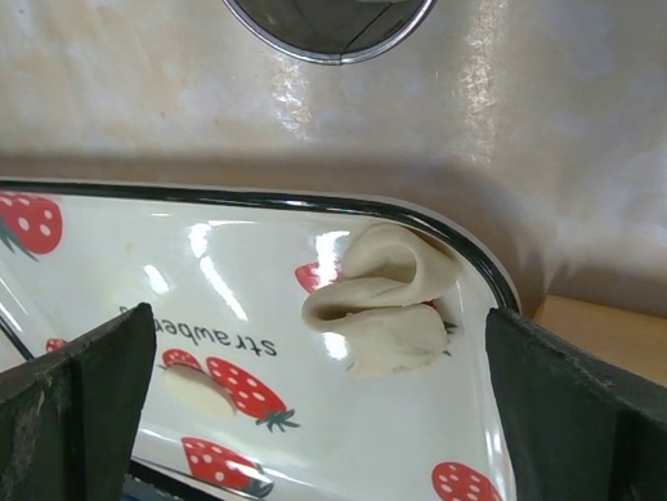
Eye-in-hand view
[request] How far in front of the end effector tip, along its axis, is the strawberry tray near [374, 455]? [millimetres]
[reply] Estimated 28 mm.
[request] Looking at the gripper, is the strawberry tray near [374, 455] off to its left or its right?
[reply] That's right.
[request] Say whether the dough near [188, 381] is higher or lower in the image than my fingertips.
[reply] In the image, the dough near [188, 381] appears lower than the fingertips.
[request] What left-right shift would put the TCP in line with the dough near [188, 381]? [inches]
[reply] 3.3 in to the left, more or less.
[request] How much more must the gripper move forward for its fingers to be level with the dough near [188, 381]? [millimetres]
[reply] Roughly 71 mm ahead of the tips.
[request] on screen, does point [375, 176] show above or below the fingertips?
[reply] Point [375, 176] appears above the fingertips in the picture.
